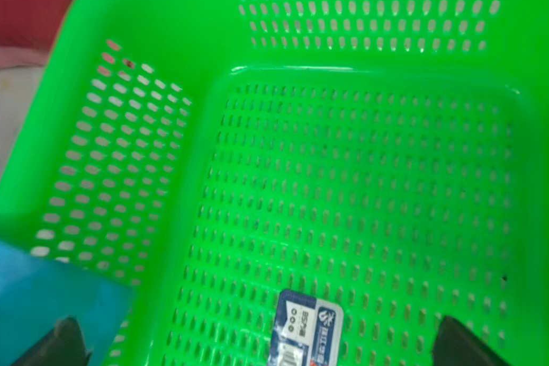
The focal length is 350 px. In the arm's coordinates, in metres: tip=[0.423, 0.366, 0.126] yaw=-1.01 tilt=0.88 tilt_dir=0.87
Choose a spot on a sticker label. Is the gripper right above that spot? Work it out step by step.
Sticker label: pixel (308, 319)
Where the gripper would land: (325, 306)
Offset right in the image: about -0.010 m
Offset up in the image: about -0.006 m
Image right, in the arm's axes = (cos(yaw), sin(yaw)) = (cos(-1.01), sin(-1.01)) = (0.532, -0.847)
Image up, in the arm's axes = (-sin(yaw), cos(yaw)) = (0.847, 0.532)
Move = offset right * image right + offset up * image up = -0.010 * (0.532, -0.847) + (-0.006) * (0.847, 0.532) = (-0.010, 0.005) m
Goal = tip + move = (0.423, 0.366) + (-0.010, 0.005) = (0.413, 0.371) m
Length of the move = sqrt((-0.010)^2 + 0.005^2) = 0.011 m
Lined up (within 0.02 m)? 0.011 < 0.02, so yes
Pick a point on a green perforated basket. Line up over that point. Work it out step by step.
Green perforated basket: pixel (411, 92)
Where the gripper would land: (325, 306)
Offset right in the image: about 0.059 m
Offset up in the image: about 0.108 m
Image right, in the arm's axes = (cos(yaw), sin(yaw)) = (cos(-1.01), sin(-1.01)) = (0.532, -0.847)
Image up, in the arm's axes = (-sin(yaw), cos(yaw)) = (0.847, 0.532)
Move = offset right * image right + offset up * image up = 0.059 * (0.532, -0.847) + 0.108 * (0.847, 0.532) = (0.123, 0.007) m
Goal = tip + move = (0.423, 0.366) + (0.123, 0.007) = (0.546, 0.373) m
Length of the move = sqrt(0.123^2 + 0.007^2) = 0.123 m
Lined up to begin with (within 0.02 m)? 0.123 >= 0.02, so no
